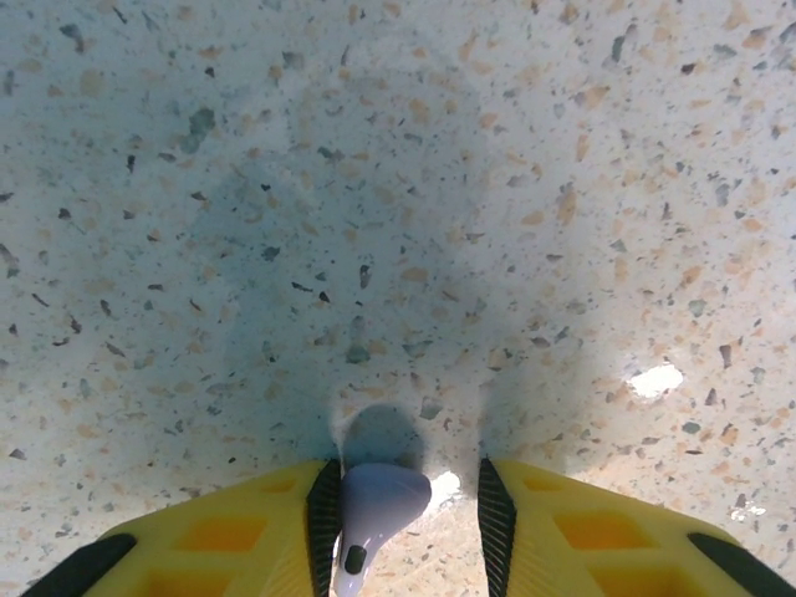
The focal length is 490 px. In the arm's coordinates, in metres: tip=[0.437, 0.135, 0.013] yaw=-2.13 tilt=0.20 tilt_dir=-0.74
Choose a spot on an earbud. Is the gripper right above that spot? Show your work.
Earbud: at (382, 496)
Spot straight below the gripper: (407, 484)
Offset right in the image ≈ -0.005 m
Offset up in the image ≈ 0.004 m
Image right, in the arm's axes = (cos(yaw), sin(yaw)) = (cos(-2.13), sin(-2.13)) = (-0.531, -0.848)
Image up, in the arm's axes = (-sin(yaw), cos(yaw)) = (0.848, -0.531)
Move = offset right × image right + offset up × image up = -0.005 × (-0.531, -0.848) + 0.004 × (0.848, -0.531) = (0.006, 0.002) m
New position = tip + move = (0.437, 0.135) + (0.006, 0.002) = (0.443, 0.137) m
Length of the move = √(0.006² + 0.002²) = 0.006 m
Lined up (within 0.02 m)? 0.006 < 0.02, so yes
